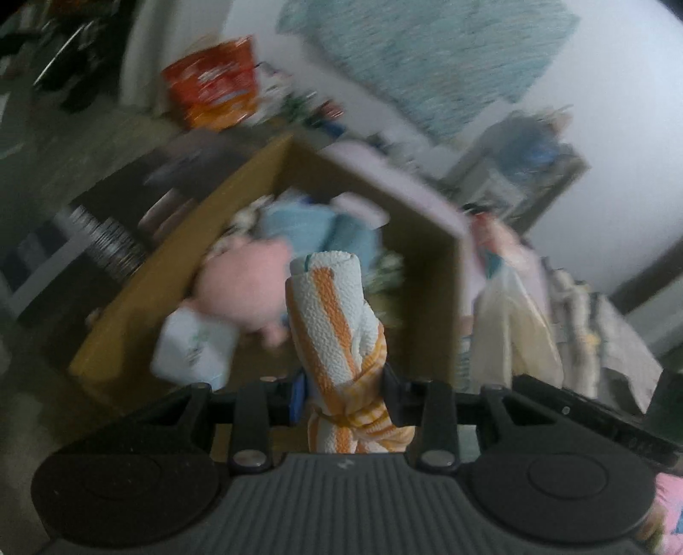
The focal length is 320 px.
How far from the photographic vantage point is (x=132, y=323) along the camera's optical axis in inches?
8.04

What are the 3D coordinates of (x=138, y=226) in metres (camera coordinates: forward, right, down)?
(0.389, -0.304, -0.094)

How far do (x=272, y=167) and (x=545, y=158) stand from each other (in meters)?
1.571

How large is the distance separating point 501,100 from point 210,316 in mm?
1797

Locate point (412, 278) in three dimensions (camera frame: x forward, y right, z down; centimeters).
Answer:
(48.2, 10.3, -1.7)

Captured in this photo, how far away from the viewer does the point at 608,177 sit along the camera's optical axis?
1402 mm

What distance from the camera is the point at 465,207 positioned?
159.2 cm

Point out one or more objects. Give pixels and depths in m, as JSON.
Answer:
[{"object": "open cardboard box", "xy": [171, 265], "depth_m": 0.236}, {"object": "red snack bag", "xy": [214, 86], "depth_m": 1.054}, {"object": "teal rug", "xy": [431, 56], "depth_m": 1.270}, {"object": "light blue cloth", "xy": [307, 226], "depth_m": 0.376}, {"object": "pink plush", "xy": [246, 286], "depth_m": 0.282}, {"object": "white packet", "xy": [192, 348], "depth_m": 0.242}]

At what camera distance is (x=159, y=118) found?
110.2 centimetres

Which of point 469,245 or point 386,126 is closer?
point 469,245

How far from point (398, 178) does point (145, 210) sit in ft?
1.776

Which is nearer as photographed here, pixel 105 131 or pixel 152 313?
pixel 152 313

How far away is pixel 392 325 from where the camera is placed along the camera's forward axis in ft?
1.303

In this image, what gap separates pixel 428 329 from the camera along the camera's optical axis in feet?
1.211

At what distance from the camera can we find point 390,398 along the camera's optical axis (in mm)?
109

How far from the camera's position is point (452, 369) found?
0.957 feet

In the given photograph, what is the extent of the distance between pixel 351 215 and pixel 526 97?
1618 mm

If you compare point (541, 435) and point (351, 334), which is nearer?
point (541, 435)
